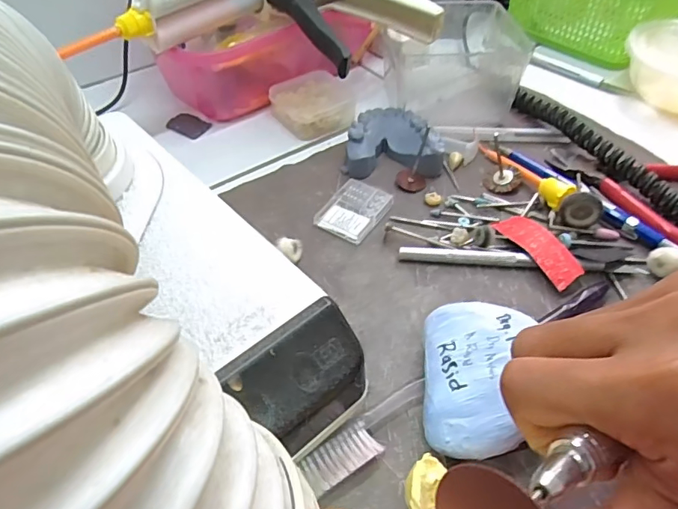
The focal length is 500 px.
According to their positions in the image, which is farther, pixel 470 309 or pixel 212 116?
pixel 212 116

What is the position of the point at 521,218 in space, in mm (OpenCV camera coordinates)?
(113, -22, 312)

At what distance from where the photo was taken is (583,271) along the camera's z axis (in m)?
0.280

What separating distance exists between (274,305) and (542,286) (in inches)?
6.54

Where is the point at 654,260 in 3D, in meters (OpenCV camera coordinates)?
(0.179, 0.004, 0.287)

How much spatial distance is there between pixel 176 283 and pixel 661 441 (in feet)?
0.553

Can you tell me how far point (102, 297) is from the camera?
0.066 metres

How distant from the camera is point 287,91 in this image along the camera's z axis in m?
0.398

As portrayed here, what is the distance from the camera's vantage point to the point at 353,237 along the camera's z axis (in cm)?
30.7

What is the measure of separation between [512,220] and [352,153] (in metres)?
0.113

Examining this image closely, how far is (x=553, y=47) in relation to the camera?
471mm

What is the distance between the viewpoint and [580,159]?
35.3 centimetres

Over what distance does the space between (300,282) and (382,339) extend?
0.079 metres

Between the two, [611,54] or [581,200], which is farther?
[611,54]

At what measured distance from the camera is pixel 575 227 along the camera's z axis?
0.313 meters

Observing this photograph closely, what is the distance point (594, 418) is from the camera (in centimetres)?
13.9

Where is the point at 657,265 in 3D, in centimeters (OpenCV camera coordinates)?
(18.0, 0.6, 28.6)

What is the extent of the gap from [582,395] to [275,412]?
10.0 cm

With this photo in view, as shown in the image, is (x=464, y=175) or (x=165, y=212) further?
(x=464, y=175)

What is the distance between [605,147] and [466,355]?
0.207 m

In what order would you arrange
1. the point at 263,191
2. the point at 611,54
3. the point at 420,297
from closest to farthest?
1. the point at 420,297
2. the point at 263,191
3. the point at 611,54

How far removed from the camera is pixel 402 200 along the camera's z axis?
0.334 meters

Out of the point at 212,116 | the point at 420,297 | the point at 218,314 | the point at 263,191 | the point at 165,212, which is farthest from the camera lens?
the point at 212,116
